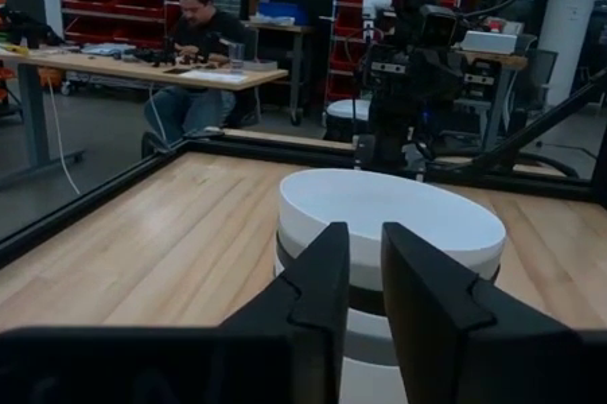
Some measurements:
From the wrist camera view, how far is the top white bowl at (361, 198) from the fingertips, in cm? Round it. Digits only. 18
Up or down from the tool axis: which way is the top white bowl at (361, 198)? down
